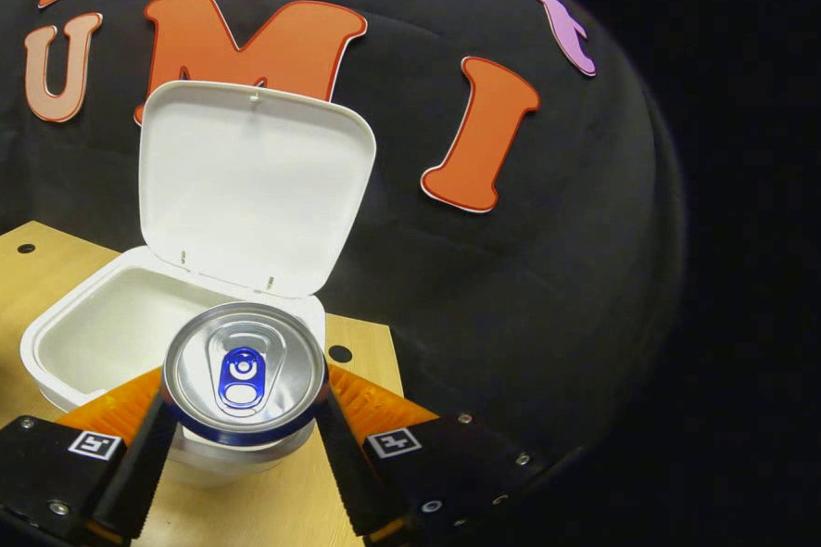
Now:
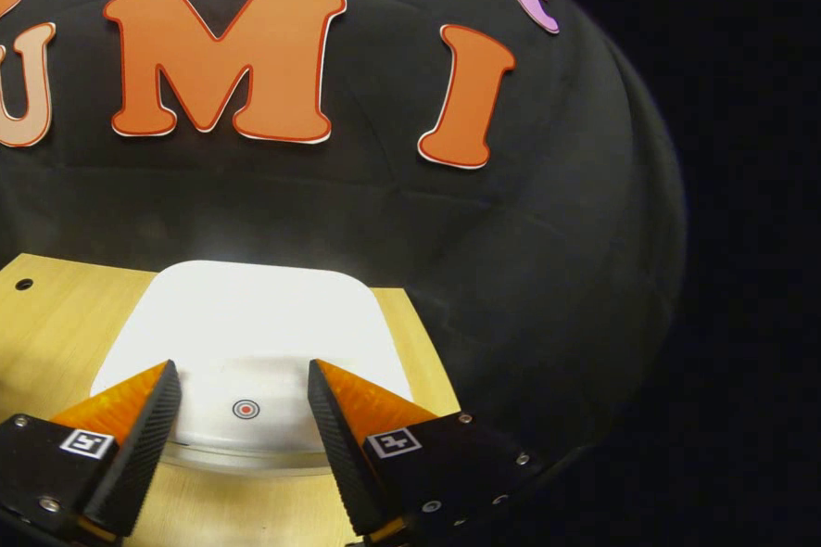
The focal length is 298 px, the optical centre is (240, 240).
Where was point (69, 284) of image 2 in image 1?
[68, 256]
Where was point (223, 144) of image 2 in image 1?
hidden
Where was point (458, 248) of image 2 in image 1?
[449, 293]
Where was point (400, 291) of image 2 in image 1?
[385, 329]
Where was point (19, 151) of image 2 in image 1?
[50, 125]
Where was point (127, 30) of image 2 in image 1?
[162, 30]
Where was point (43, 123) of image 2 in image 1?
[75, 104]
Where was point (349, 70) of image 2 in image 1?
[361, 94]
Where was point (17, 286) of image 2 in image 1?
[19, 248]
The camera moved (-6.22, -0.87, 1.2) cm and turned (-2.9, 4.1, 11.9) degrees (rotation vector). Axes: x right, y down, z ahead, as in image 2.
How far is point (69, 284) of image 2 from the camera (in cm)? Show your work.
Match in image 1: (68, 256)
Lens distortion: too large to triangulate
Estimated depth ≈ 64.2 cm
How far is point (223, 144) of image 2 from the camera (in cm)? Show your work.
Match in image 1: hidden, so can't triangulate
Estimated depth ≈ 45.4 cm
